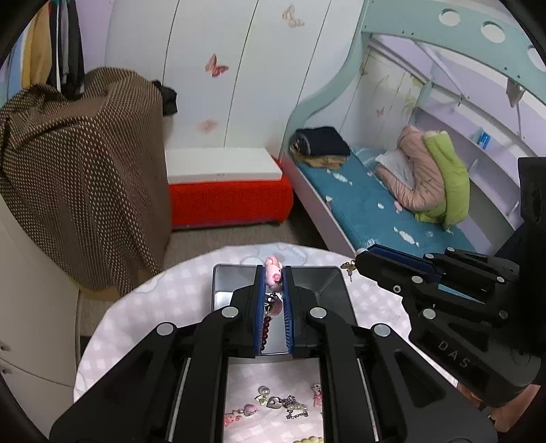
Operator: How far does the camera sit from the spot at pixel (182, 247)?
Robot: 106.9 cm
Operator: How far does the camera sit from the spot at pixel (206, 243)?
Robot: 113.6 cm
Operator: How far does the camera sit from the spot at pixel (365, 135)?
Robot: 144.3 cm
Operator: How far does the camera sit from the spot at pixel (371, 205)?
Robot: 102.0 cm
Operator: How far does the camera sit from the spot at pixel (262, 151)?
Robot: 125.1 cm
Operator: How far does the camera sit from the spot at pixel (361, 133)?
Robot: 142.3 cm
